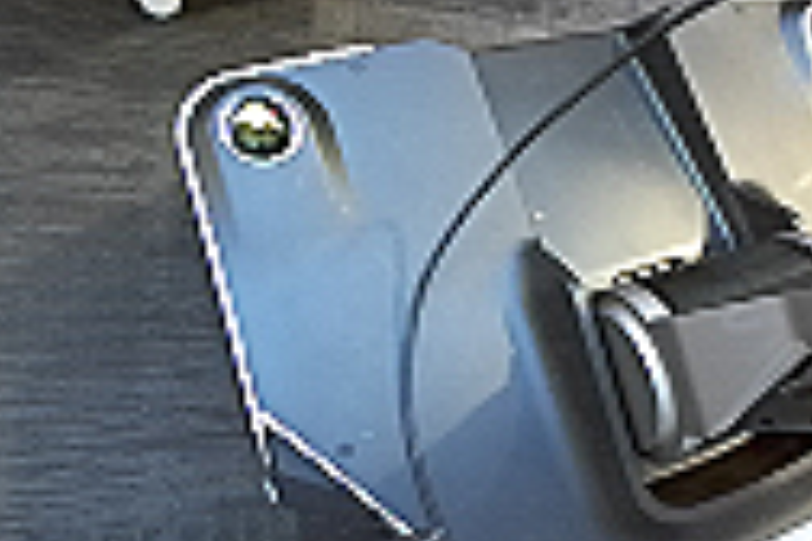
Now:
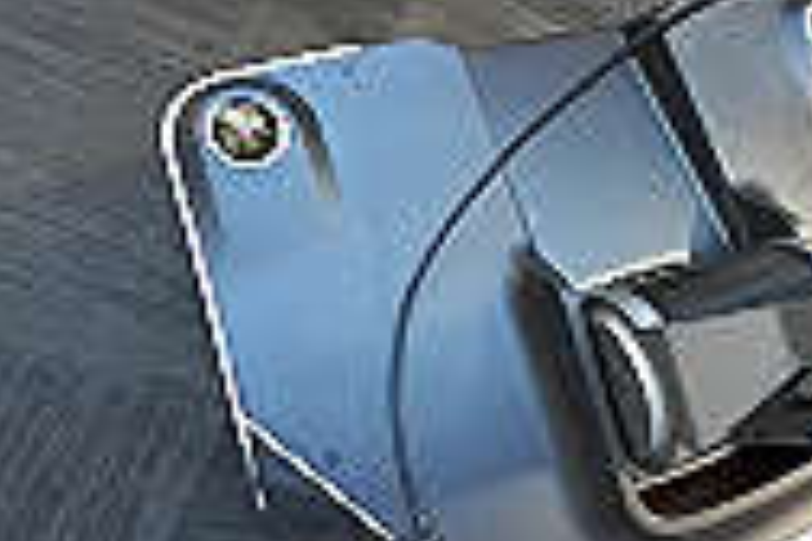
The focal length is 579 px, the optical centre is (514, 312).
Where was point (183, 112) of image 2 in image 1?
moved
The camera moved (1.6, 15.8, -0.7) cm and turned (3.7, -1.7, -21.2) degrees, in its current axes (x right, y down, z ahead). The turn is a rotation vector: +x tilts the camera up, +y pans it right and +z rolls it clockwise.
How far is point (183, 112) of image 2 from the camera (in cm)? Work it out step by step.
In image 1: it moved, so can't triangulate
Depth by eye: about 38.8 cm
